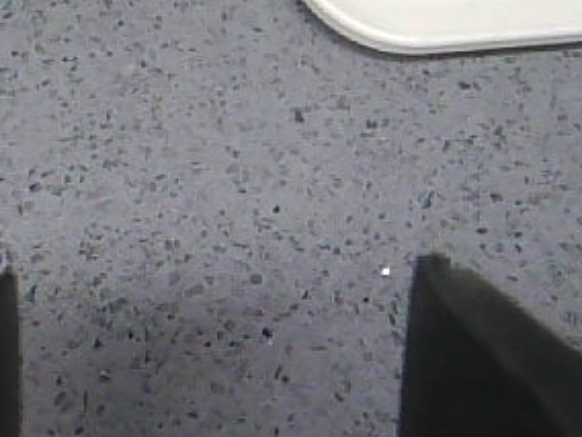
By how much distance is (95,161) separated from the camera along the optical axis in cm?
25.1

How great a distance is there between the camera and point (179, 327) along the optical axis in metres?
0.242

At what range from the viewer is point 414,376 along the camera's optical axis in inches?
4.65

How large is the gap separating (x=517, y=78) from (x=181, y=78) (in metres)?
0.096

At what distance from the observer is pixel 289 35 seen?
27.6 cm

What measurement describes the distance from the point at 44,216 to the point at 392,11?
0.115 metres

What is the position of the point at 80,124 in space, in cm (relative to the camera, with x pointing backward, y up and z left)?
(-25.4, 2.4, 5.4)

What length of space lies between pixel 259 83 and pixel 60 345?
8.7cm

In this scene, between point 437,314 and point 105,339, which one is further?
point 105,339

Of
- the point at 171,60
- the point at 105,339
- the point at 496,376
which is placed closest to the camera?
the point at 496,376

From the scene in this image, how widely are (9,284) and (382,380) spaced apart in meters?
0.148

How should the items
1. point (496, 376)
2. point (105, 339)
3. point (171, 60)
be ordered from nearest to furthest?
point (496, 376) → point (105, 339) → point (171, 60)

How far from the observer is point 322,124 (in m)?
0.269

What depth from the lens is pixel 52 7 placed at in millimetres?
263

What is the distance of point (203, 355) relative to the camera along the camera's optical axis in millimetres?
241

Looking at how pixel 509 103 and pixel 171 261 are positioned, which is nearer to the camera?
pixel 171 261

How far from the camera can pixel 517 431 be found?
0.092 metres

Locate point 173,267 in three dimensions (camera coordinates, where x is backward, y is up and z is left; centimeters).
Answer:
(-24.6, -1.2, 2.9)

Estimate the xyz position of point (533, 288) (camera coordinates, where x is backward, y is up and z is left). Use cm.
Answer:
(-26.6, -1.7, -6.2)

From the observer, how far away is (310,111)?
0.270 m

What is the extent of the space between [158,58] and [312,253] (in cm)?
6.6

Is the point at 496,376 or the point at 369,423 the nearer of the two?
the point at 496,376
